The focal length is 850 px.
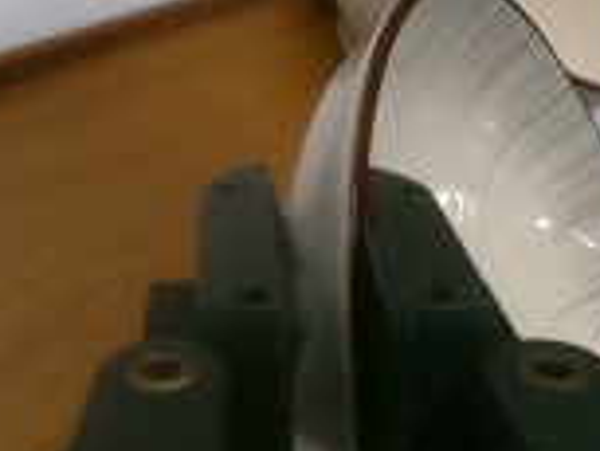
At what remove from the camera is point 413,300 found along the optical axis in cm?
7.8

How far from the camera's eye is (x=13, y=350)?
0.583 ft

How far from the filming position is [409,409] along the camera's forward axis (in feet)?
0.255

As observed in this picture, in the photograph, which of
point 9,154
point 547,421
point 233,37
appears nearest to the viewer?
point 547,421

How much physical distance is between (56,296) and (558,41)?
0.685ft

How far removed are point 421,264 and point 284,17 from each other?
0.229m

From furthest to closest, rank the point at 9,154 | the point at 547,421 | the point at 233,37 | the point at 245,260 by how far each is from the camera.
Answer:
the point at 233,37 → the point at 9,154 → the point at 245,260 → the point at 547,421

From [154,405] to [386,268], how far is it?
28 mm

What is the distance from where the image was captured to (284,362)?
7.9 cm

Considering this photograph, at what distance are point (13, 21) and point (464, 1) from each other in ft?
0.406

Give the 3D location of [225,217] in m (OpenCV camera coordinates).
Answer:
(-0.009, -0.001, 0.097)

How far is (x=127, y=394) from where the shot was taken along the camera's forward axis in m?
0.069

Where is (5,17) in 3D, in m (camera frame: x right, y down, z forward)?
(-0.082, -0.058, 0.227)

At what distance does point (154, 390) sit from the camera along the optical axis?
69 millimetres

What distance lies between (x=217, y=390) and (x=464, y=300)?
0.024 m

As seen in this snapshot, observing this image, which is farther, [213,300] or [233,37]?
[233,37]

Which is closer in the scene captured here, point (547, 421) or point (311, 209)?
point (547, 421)

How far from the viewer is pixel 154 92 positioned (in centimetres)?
24.2

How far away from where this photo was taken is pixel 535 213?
20.7cm

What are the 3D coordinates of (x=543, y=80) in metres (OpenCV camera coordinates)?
(0.055, -0.033, 0.198)

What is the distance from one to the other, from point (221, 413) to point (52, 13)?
0.199 m

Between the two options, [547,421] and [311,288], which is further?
[311,288]

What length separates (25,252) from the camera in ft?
0.625
